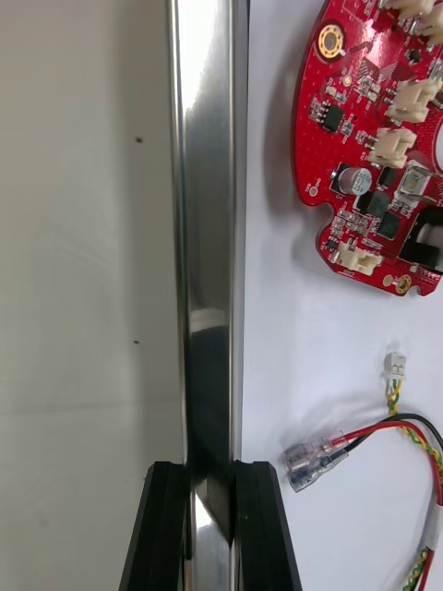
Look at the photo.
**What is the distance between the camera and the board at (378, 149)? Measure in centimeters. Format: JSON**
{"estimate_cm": 12}

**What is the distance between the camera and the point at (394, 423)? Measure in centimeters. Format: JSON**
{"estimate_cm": 15}

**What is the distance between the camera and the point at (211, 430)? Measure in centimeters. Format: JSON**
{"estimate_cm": 9}

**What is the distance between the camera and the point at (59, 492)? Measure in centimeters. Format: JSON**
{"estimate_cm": 14}

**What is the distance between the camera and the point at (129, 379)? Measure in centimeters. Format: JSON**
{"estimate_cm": 13}

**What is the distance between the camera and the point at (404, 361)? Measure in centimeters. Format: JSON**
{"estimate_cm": 14}

